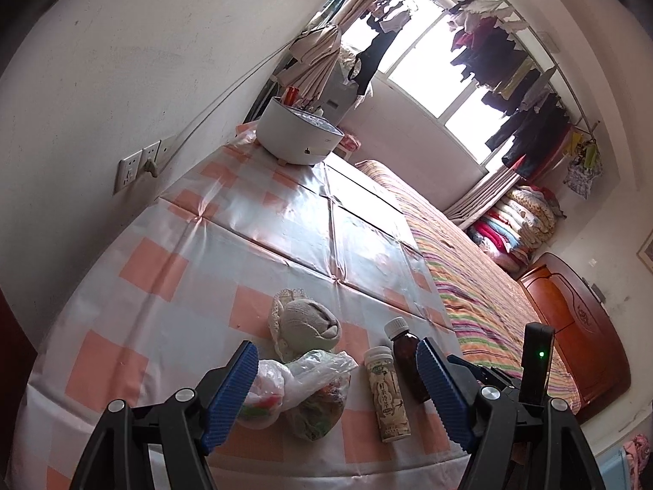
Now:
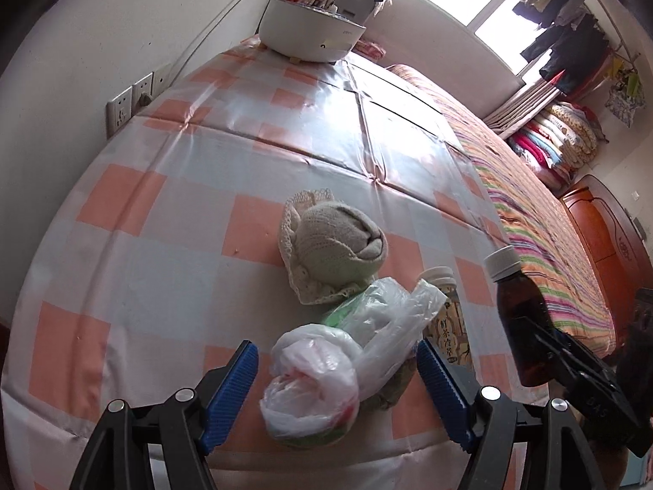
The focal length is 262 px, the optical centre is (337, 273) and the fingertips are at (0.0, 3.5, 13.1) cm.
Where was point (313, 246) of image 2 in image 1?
[292, 327]
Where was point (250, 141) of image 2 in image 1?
[247, 241]
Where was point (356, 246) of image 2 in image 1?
[320, 329]
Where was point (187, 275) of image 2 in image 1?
[206, 336]
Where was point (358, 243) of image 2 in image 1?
[321, 327]
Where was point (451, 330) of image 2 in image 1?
[387, 390]
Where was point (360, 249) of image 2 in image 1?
[323, 331]
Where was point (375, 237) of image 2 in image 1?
[333, 324]
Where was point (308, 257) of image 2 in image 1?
[288, 334]
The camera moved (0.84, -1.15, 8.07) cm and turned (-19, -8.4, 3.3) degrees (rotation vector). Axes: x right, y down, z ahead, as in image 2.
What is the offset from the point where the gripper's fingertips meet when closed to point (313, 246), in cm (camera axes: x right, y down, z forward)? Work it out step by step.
Same point in image 1: (292, 327)
Lens distortion: small
Without the rotation = (292, 327) rotated by (19, 8.4, -3.3) degrees = (332, 240)
Disparity in x = 332 - 313 = 19 px
Pixels from centre = 332 - 337 = -5 px
Depth = (focal length * move right - pixels from centre * move ahead) / disparity = (262 * 0.84 - (-5) * 8.07) / 19 = (220.08 - (-40.35)) / 19 = 260.43 / 19 = 13.7 cm
Right of the camera = (x - centre x) * depth / focal length = (313 - 337) * 13.7 / 262 = -1.3 cm
Down from the camera = (y - centre y) * depth / focal length = (246 - 273) * 13.7 / 262 = -1.4 cm
Offset = (right, down, depth) - fingertips = (-1.3, -1.4, 13.7) - (0.0, 3.5, 13.1) = (-1.3, -4.9, 0.6) cm
Between the fingers? no
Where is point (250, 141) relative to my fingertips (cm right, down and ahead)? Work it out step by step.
Same point in image 1: (247, 241)
Lens distortion: too large to triangulate
Estimated depth ≈ 20.7 cm
Right of the camera ≈ -7.9 cm
Down from the camera ≈ -12.1 cm
Offset = (right, down, depth) - fingertips = (-7.9, -12.1, 20.7) - (0.0, 3.5, 13.1) = (-7.9, -15.6, 7.6) cm
Between the fingers? no
